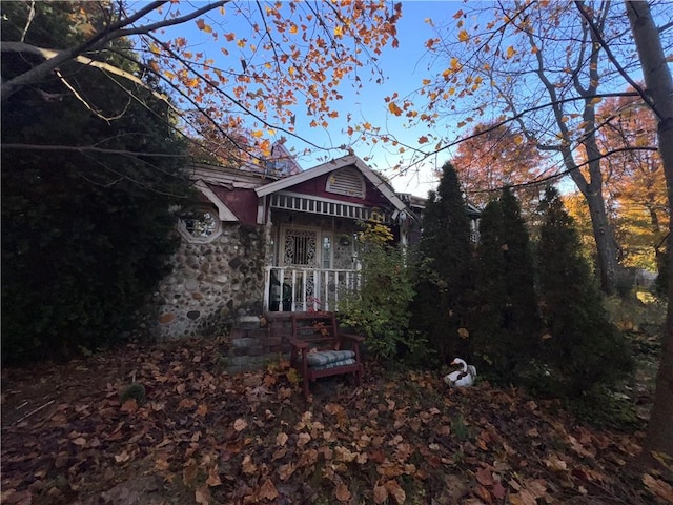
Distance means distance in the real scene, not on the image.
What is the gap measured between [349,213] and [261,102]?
141 inches

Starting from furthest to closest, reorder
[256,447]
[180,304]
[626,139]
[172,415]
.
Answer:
[180,304] > [626,139] > [172,415] > [256,447]

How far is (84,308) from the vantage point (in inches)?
184

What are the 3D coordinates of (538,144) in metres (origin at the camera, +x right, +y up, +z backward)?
(3.12, 1.66, -4.50)

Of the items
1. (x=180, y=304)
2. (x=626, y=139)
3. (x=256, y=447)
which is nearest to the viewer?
(x=256, y=447)

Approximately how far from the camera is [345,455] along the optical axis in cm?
258

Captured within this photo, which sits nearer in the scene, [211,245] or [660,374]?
[660,374]

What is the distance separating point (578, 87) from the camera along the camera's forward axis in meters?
5.24

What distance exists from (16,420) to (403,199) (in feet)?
26.4

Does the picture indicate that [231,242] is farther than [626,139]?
Yes

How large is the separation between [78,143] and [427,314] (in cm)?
583

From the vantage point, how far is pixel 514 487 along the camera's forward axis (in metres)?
2.28

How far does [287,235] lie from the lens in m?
8.23

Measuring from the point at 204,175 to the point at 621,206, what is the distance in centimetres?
1688

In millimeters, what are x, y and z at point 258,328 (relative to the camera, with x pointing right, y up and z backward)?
(-1369, -1332, -5098)

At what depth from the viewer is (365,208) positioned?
7.84 m

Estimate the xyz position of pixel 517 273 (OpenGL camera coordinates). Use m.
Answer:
(2.66, -0.30, -4.27)

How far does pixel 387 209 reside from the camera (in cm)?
802

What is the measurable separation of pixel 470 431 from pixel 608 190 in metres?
13.8

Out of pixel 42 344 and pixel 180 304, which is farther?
pixel 180 304

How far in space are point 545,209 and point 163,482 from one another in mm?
5184

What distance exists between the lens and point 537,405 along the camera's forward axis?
368cm

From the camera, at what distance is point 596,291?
3693 mm
